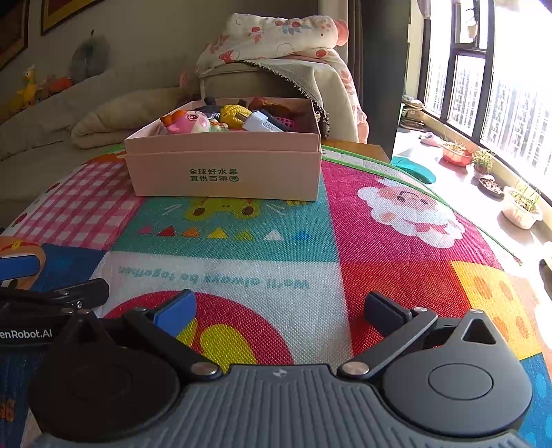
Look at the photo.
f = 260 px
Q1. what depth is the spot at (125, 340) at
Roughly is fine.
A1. 0.08 metres

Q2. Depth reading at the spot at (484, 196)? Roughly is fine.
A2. 1.39 metres

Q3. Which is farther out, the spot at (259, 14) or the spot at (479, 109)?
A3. the spot at (479, 109)

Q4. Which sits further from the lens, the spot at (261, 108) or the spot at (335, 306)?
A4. the spot at (261, 108)

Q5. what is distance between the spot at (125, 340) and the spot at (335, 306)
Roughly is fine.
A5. 0.12 metres

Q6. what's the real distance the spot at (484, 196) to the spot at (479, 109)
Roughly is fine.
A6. 1.12 metres

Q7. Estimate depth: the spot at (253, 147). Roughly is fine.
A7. 0.21 metres

